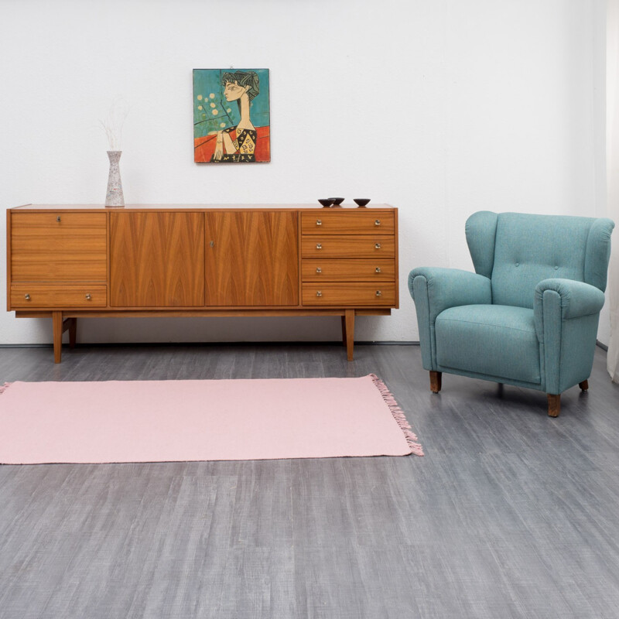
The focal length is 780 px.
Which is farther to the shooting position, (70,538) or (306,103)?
(306,103)

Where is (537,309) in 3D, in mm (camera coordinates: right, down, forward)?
(943, 2, 3227)

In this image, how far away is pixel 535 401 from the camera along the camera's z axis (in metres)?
3.54

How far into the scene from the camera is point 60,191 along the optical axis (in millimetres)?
4789

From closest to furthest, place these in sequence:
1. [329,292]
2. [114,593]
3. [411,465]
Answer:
[114,593], [411,465], [329,292]

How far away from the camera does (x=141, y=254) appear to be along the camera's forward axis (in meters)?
4.41

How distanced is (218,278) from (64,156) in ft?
4.20

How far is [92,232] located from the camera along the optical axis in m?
4.39

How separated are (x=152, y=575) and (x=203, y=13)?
12.2 feet

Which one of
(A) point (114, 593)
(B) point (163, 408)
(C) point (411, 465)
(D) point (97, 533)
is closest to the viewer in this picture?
(A) point (114, 593)

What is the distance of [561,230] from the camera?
12.2ft

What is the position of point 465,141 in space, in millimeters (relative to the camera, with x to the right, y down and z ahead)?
(963, -1034, 4816)

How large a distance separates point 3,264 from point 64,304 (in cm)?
71

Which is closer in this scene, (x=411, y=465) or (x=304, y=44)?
(x=411, y=465)

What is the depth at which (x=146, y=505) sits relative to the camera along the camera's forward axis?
2.38m

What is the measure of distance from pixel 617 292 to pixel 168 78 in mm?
2872

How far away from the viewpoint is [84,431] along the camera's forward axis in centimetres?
311

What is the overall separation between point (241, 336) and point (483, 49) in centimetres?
233

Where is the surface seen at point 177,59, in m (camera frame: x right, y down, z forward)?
(-0.80, -1.52, 4.74)

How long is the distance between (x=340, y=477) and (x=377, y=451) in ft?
0.96

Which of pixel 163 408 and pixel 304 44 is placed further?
pixel 304 44

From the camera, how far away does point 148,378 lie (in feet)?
13.2

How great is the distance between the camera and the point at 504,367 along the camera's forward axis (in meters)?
3.38
